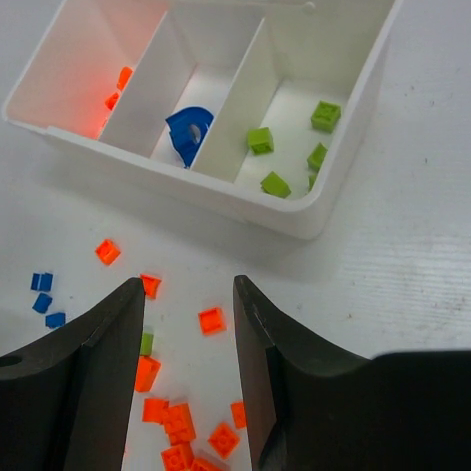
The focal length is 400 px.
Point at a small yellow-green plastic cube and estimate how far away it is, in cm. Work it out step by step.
Location: (258, 138)
Opposite edges: (248, 143), (272, 139)
Apparent span = √((272 - 248)² + (143 - 139)²) = 24 px
Physical span ≈ 1.8 cm
Depth = focal length × physical span / apparent span = 400 × 1.8 / 24 = 30.0 cm
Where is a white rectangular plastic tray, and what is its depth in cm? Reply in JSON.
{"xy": [256, 60], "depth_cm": 27.5}
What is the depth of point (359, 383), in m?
0.038
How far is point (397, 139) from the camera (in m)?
0.276
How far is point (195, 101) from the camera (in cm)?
35.0
